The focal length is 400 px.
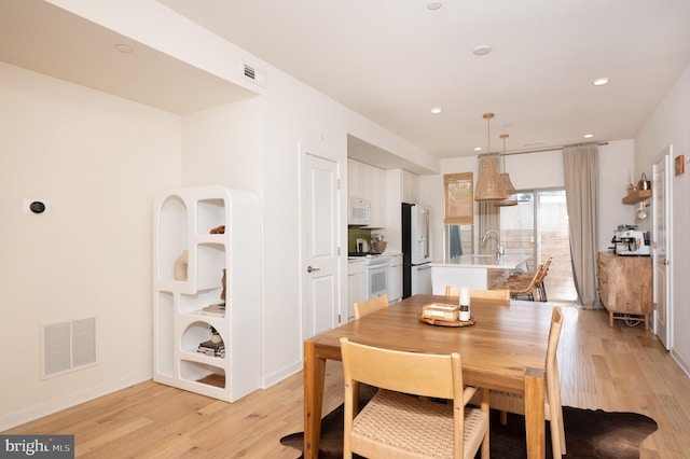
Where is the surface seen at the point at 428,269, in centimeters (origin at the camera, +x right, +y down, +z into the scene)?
(153, 74, 731)

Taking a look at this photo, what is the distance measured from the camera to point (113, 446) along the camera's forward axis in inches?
90.9

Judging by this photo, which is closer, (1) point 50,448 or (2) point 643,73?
(1) point 50,448

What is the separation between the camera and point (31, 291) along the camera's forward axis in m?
2.72

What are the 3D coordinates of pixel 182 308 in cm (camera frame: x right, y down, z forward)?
(-132, 64, 324)

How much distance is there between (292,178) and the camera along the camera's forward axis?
357 cm

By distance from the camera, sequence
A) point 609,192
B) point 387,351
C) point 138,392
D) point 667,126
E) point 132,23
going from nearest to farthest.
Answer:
point 387,351 < point 132,23 < point 138,392 < point 667,126 < point 609,192

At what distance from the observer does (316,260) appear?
152 inches

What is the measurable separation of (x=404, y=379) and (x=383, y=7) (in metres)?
2.22

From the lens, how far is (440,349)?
1.73m

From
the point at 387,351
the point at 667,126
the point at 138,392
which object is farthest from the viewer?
the point at 667,126

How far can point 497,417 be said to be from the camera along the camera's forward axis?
2588 mm

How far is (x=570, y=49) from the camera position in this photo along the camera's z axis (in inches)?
122

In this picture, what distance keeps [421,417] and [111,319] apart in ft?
8.68

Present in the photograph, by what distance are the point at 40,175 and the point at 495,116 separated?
4612 mm

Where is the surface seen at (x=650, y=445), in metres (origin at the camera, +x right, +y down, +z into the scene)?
(1.72, 1.21, 2.25)

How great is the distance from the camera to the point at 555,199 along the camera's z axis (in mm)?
6832

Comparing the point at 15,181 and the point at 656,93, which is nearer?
the point at 15,181

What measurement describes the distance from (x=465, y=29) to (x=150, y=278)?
10.5 feet

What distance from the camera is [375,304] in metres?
2.64

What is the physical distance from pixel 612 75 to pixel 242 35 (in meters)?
3.29

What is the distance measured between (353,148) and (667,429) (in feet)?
13.1

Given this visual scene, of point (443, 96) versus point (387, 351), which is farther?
point (443, 96)
